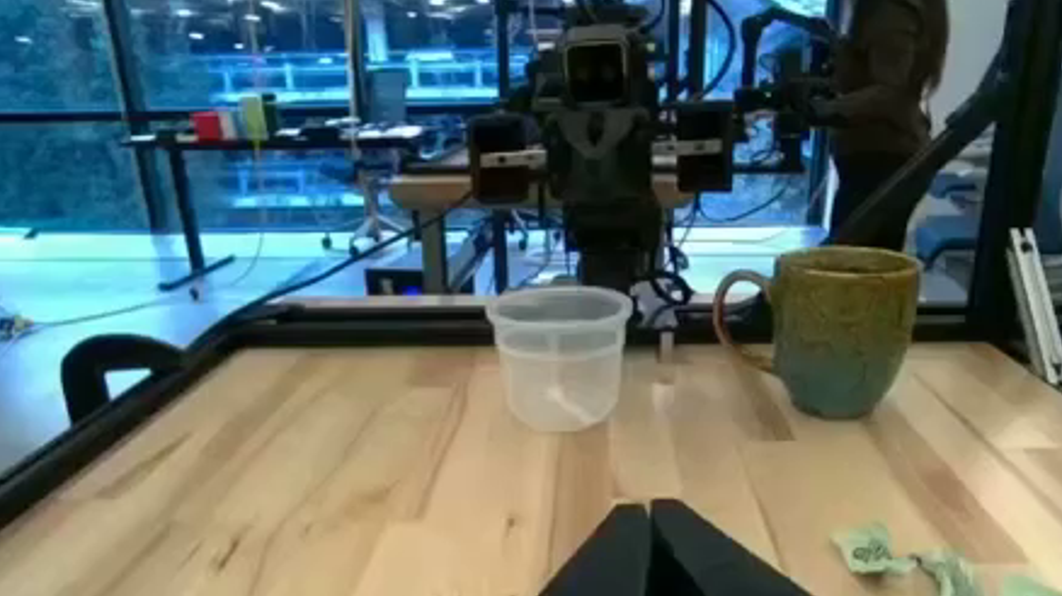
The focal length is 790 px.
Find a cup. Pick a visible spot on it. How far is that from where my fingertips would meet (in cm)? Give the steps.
Where the fingertips would meet: pixel (656, 539), depth ≈ 11.0 cm
Cup: pixel (844, 291), depth ≈ 53.4 cm
Forward = object depth − fingertip depth = 53.4 − 11.0 = 42.4 cm
Right of the fingertips ≈ 16.8 cm
Down from the fingertips ≈ -9.4 cm
Total distance = √(forward² + right² + down²) = √(42.4² + 16.8² + (-9.4)²) = 46.6 cm
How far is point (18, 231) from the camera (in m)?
4.556
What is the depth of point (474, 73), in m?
4.234
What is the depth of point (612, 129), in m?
0.532
